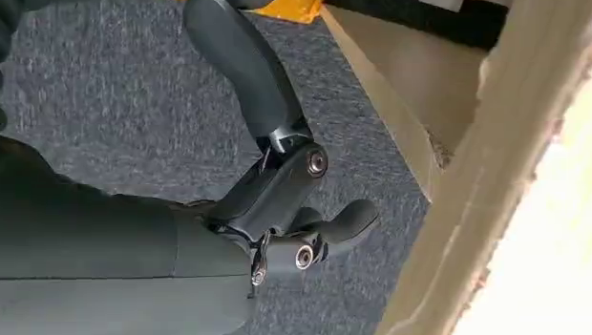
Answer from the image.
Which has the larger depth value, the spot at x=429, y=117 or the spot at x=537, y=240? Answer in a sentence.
For the spot at x=429, y=117 versus the spot at x=537, y=240, the deeper object is the spot at x=429, y=117.

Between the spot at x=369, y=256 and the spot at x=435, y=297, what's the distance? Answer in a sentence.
The distance separating the spot at x=369, y=256 and the spot at x=435, y=297 is roughly 95 cm.

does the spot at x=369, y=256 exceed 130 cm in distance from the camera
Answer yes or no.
No.

